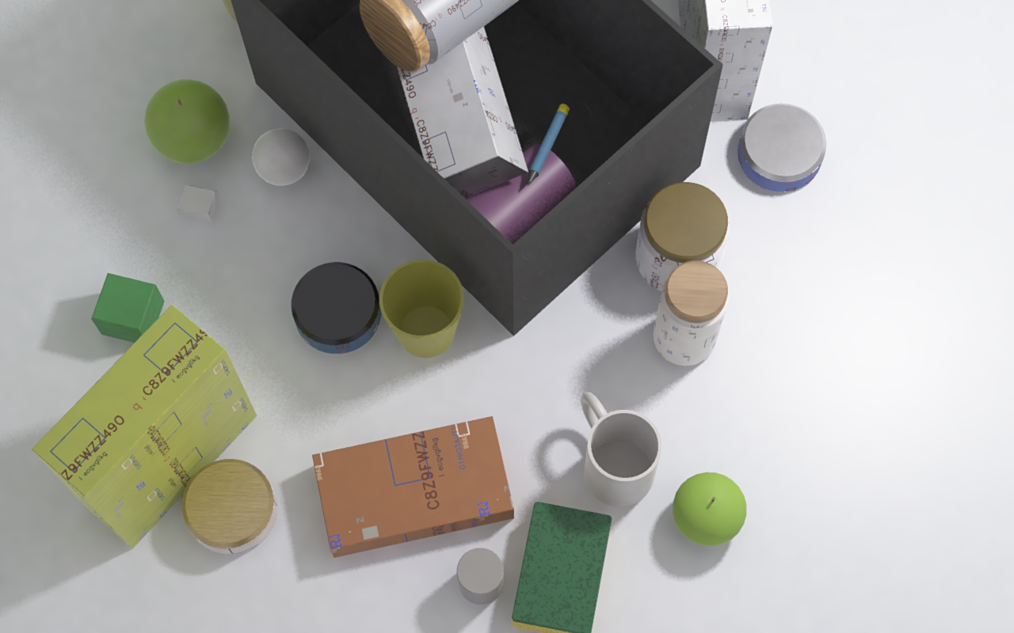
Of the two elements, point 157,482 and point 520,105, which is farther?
point 520,105

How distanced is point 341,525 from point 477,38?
1.554ft

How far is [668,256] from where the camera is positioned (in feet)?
5.637

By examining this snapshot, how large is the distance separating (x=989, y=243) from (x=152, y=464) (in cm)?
83.8

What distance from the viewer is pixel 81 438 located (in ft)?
5.079

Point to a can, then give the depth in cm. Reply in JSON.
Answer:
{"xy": [781, 147], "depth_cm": 181.6}

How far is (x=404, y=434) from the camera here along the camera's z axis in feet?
5.763

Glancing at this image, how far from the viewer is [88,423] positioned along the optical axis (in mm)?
1553

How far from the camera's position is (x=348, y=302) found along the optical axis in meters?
1.765

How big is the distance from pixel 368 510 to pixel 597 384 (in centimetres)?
25.5

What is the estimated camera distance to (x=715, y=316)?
1663mm

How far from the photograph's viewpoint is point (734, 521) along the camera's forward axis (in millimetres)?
1672

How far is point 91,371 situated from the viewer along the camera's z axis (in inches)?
70.09

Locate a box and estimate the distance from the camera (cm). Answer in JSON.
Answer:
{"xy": [149, 426], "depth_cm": 155.1}

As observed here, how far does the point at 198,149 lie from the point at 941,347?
2.453ft

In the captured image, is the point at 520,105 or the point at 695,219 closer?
the point at 695,219

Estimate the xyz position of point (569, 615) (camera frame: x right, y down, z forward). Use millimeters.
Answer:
(57, 270, 1660)

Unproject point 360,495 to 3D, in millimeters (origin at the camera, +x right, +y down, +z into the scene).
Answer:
(-135, 166, 1700)
